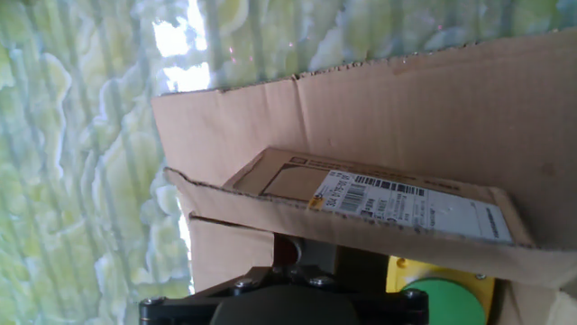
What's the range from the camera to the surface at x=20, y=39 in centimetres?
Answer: 41.6
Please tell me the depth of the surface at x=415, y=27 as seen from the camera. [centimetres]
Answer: 31.1
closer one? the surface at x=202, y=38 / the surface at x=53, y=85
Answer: surface at x=202, y=38
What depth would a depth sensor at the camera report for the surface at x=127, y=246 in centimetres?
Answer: 46.6
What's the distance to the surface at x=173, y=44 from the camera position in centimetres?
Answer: 37.0
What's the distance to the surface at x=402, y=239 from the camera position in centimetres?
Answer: 20.9
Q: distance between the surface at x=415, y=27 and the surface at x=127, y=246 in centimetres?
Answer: 37.8
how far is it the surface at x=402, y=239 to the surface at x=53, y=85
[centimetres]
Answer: 38.7
